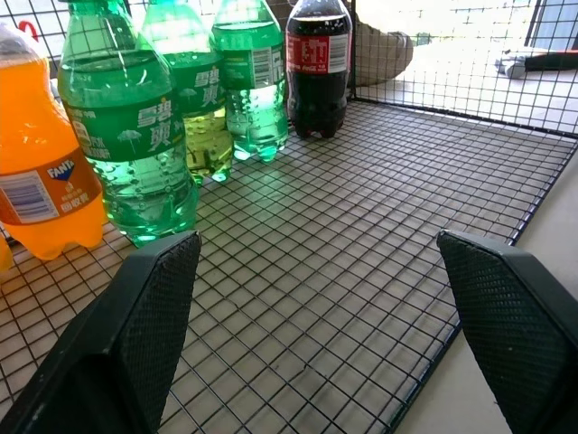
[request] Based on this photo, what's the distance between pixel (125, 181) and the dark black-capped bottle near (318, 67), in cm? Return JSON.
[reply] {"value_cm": 21.3}
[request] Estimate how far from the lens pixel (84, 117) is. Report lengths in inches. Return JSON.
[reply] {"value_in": 7.5}
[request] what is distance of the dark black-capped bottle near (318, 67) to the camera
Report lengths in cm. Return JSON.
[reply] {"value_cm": 33.6}
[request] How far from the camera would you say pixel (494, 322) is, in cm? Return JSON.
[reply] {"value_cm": 7.6}
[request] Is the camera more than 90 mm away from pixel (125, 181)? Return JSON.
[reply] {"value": true}
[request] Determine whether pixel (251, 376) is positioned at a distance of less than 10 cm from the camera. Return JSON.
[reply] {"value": false}
